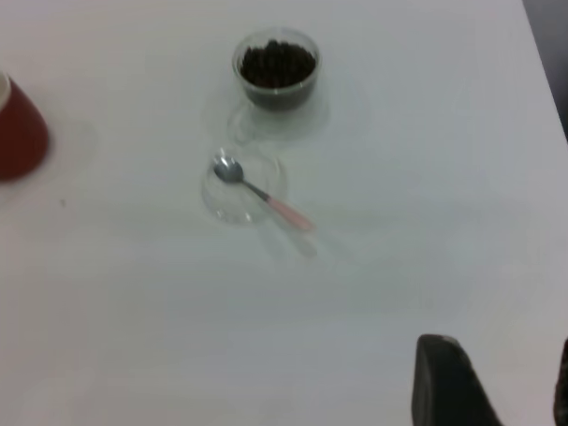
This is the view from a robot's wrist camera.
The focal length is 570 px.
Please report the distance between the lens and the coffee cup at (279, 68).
I'd estimate 572 mm.

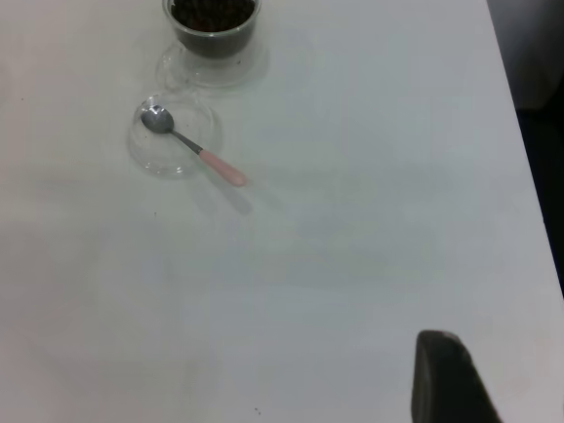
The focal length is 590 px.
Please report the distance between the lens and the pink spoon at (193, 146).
I'd estimate 544 mm.

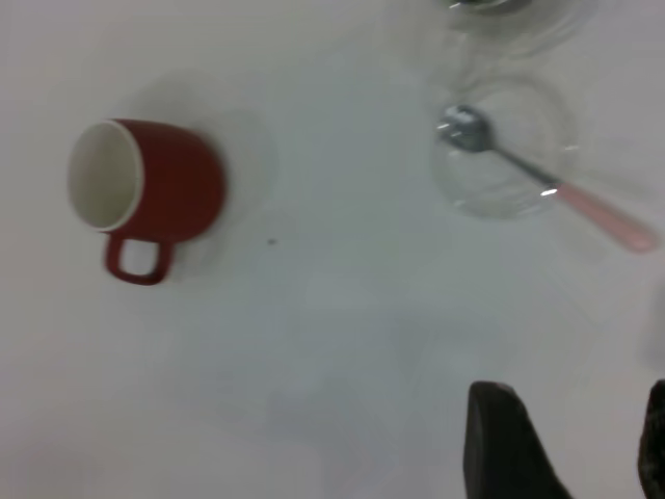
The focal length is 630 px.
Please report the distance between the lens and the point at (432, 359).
I'd estimate 413 mm.

